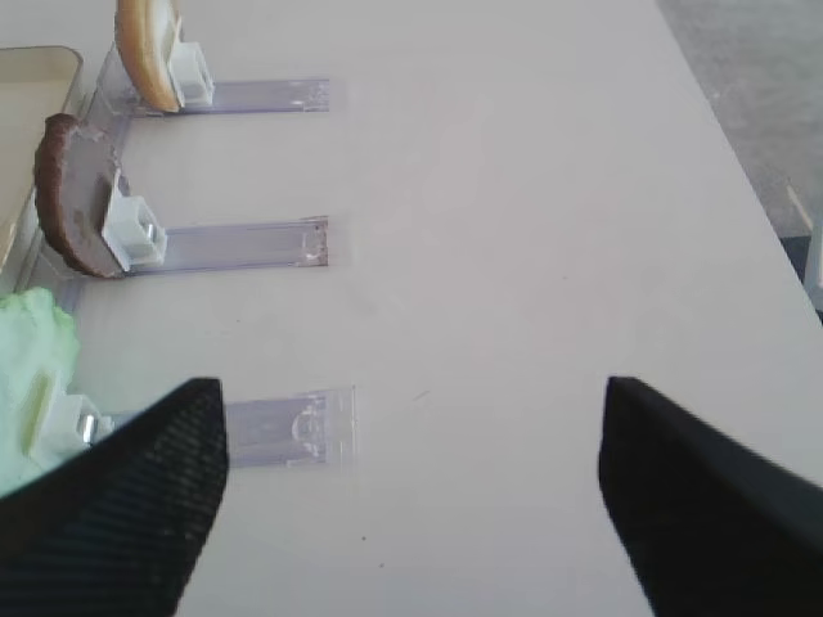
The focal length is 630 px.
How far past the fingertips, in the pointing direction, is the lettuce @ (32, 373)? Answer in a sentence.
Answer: For the fingertips to be even with the lettuce @ (32, 373), the arm must advance 148 mm.
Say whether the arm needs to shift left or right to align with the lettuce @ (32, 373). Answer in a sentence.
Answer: With the gripper as reference, the lettuce @ (32, 373) sits to the left.
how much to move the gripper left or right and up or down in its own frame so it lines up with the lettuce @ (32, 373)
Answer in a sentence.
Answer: The in-plane displacement from the gripper axis to the lettuce @ (32, 373) amounts to 171 mm left and 72 mm down.
